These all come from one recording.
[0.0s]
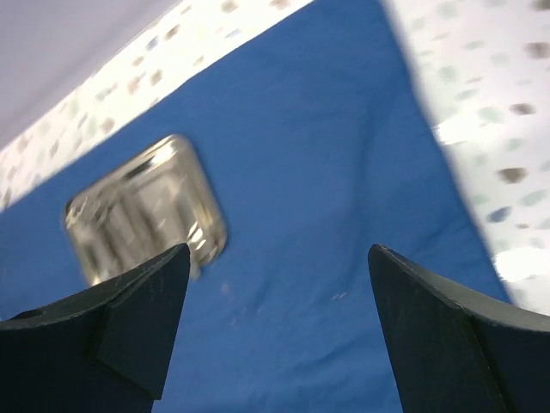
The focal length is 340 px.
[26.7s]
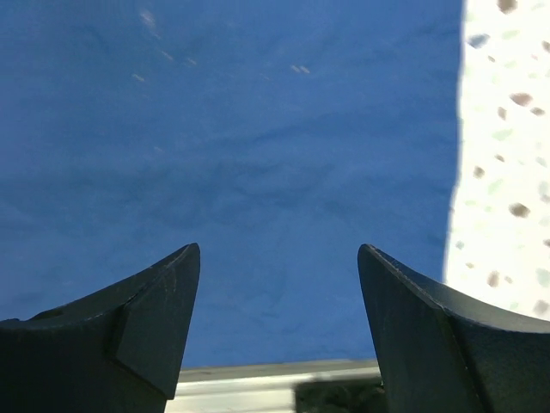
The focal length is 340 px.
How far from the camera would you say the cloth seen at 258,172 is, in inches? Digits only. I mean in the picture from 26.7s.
12.9

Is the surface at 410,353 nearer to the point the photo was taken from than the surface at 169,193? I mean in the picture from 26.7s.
yep

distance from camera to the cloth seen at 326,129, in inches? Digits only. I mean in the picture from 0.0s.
13.9

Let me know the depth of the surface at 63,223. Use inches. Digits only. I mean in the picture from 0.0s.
19.7

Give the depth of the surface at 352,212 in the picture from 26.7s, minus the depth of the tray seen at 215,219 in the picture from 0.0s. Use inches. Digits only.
-2.6

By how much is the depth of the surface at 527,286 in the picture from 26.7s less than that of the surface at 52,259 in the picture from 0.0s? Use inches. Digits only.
5.5

